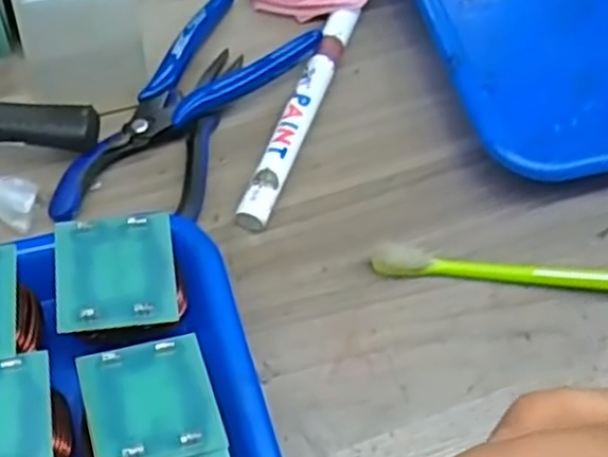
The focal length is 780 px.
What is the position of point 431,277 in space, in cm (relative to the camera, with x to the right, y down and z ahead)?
(5.7, 2.3, 35.9)

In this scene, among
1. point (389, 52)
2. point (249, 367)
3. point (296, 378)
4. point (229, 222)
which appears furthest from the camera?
point (389, 52)

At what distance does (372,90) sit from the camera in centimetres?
41.6

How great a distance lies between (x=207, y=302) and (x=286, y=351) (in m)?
0.047

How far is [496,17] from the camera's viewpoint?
452mm

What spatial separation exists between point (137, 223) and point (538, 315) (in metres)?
0.185

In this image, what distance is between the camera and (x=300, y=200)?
0.373 metres

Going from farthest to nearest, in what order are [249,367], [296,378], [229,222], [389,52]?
1. [389,52]
2. [229,222]
3. [296,378]
4. [249,367]

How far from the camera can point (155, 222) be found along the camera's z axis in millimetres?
305

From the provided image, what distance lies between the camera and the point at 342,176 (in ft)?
1.262

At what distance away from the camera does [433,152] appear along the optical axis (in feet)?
1.307

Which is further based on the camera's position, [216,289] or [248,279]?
[248,279]

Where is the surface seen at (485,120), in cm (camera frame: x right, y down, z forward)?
(8.4, -5.0, 37.5)

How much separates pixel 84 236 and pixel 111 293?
0.027 m

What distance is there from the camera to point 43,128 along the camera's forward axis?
1.130 feet

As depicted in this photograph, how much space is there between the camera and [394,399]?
0.332 m

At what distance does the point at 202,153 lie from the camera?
368mm

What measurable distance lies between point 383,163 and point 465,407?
0.125m

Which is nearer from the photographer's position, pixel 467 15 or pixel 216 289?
pixel 216 289

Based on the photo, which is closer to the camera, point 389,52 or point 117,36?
point 117,36

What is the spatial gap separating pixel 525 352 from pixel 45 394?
0.207 m

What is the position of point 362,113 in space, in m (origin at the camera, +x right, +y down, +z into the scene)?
(0.029, -0.058, 0.407)

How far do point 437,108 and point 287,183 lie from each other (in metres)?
0.097
